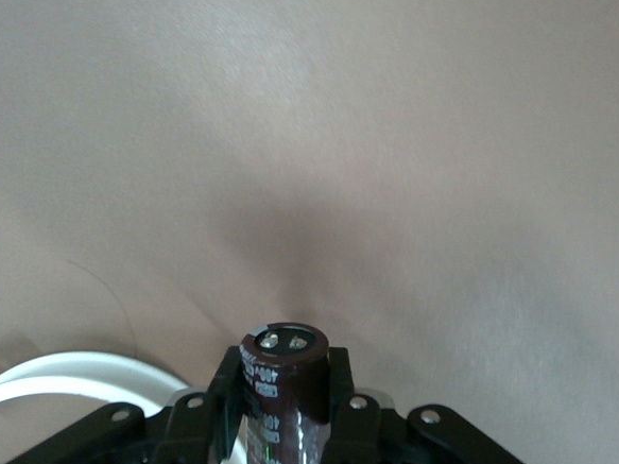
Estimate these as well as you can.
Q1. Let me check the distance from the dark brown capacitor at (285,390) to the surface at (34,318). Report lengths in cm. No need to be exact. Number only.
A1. 14

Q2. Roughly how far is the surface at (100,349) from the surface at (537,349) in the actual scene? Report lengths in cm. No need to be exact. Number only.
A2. 20

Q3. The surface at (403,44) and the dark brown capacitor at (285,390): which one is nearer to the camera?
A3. dark brown capacitor at (285,390)

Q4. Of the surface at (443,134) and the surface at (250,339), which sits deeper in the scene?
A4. surface at (443,134)

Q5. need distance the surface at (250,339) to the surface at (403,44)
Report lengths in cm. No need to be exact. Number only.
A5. 13

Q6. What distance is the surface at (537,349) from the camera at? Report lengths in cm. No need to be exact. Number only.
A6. 18

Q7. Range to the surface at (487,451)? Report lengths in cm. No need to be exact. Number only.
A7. 10

